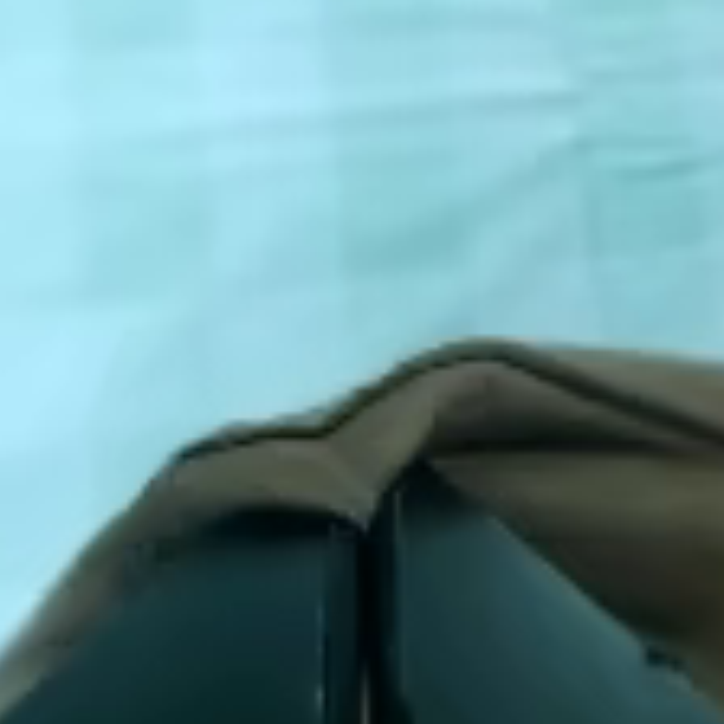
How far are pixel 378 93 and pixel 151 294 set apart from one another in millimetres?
94

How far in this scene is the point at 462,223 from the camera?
47.5 cm

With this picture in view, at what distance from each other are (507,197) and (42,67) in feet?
0.48

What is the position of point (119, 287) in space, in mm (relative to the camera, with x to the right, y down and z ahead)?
(-71, -22, 459)

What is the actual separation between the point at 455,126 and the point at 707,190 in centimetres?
8.3

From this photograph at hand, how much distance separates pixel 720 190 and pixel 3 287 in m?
0.22

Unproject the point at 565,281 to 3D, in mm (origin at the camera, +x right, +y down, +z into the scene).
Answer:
(62, -25, 476)

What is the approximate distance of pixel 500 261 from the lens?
0.47 meters

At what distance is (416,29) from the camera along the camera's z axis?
0.48m

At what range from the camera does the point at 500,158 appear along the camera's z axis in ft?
1.57

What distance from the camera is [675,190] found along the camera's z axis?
486mm

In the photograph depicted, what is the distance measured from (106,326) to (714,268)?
18.7 cm

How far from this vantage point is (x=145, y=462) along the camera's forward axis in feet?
1.49

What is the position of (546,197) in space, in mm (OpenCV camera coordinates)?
(57, -51, 479)

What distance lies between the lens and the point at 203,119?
1.540 ft

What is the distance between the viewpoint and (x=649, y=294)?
0.48 metres

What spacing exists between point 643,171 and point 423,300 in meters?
0.08

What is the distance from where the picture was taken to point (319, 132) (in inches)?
18.63
